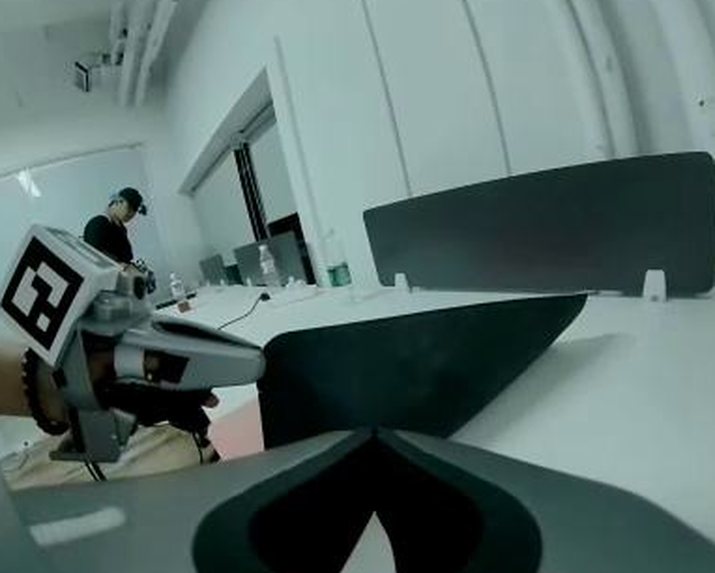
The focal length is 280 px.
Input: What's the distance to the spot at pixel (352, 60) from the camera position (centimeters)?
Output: 78.7 centimeters
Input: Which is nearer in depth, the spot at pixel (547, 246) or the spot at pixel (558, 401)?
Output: the spot at pixel (558, 401)
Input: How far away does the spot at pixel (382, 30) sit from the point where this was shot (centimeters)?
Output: 67.7 centimeters
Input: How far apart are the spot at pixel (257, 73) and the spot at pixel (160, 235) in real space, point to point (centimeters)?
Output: 209.2 centimeters
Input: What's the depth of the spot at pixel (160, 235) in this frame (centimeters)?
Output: 252.7 centimeters
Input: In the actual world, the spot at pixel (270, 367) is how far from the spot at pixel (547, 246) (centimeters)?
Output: 53.9 centimeters
